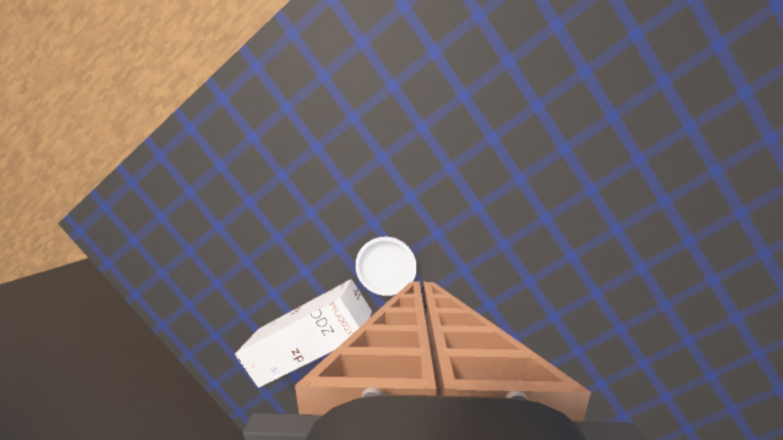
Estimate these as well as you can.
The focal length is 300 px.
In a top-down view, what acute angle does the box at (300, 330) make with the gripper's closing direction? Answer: approximately 30°
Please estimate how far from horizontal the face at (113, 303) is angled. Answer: approximately 90°
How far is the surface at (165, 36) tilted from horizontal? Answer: approximately 0°
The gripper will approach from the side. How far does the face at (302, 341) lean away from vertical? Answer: approximately 90°
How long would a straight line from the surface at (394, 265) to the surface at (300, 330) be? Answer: approximately 125 millimetres
